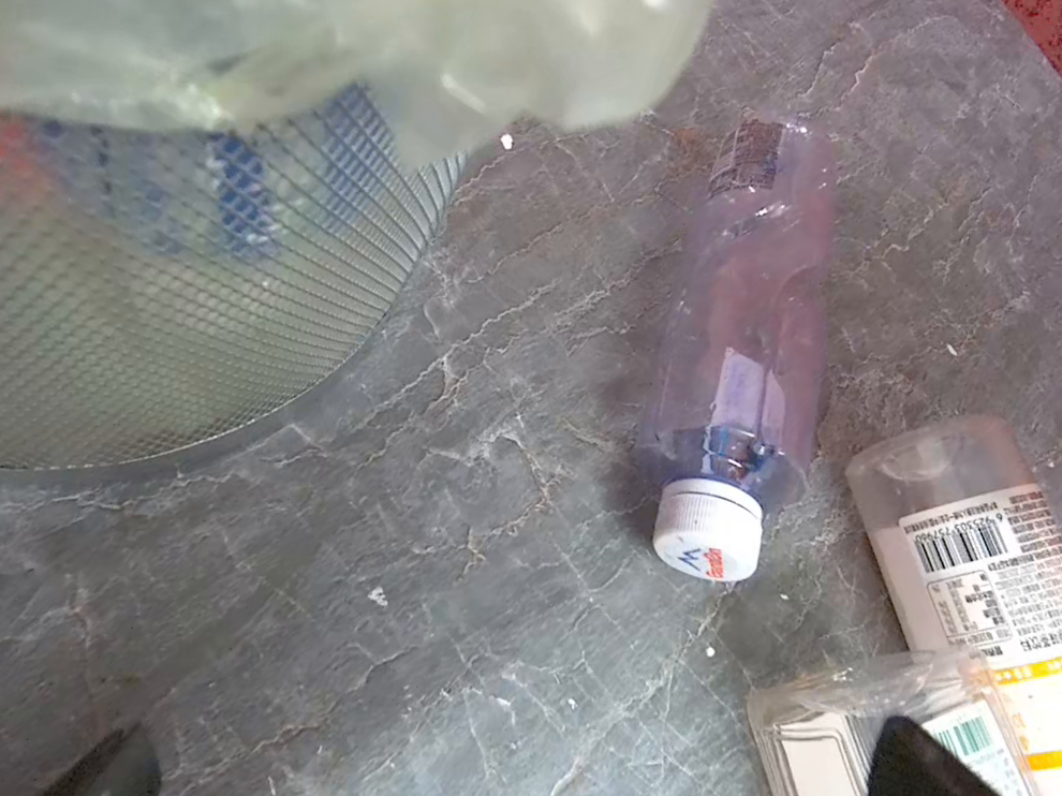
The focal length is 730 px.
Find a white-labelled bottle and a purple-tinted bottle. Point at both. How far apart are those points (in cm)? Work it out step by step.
White-labelled bottle: pixel (988, 589), depth ≈ 23.3 cm
Purple-tinted bottle: pixel (731, 415), depth ≈ 22.4 cm
Gap in the image plane ≈ 10.1 cm
Depth gap = 23.3 − 22.4 = 0.9 cm
Distance = √(gap in the image plane² + depth gap²) = √(10.1² + 0.9²) = 10.1 cm
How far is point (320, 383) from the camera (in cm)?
23.8
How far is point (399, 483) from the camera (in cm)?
23.2
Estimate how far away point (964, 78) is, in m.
0.464
